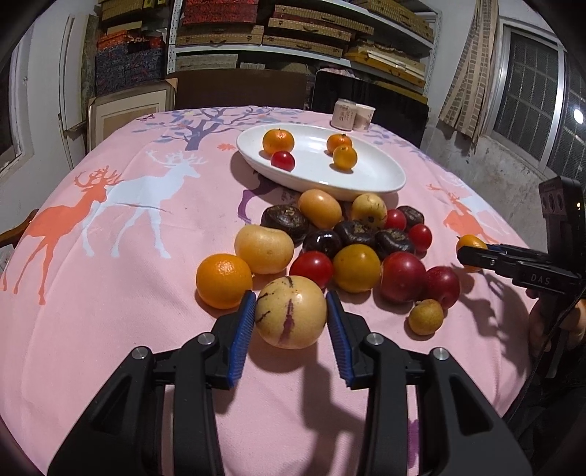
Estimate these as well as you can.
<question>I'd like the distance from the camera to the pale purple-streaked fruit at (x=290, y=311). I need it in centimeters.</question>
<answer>~10.2 centimeters</answer>
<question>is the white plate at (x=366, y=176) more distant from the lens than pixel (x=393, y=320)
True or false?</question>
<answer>true</answer>
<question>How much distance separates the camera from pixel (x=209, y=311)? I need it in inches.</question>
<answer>~5.4 inches</answer>
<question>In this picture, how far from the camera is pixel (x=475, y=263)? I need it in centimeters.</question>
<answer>~16.0 centimeters</answer>
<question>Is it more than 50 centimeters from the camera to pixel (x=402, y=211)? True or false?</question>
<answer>false</answer>
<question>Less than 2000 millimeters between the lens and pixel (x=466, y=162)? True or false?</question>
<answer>true</answer>
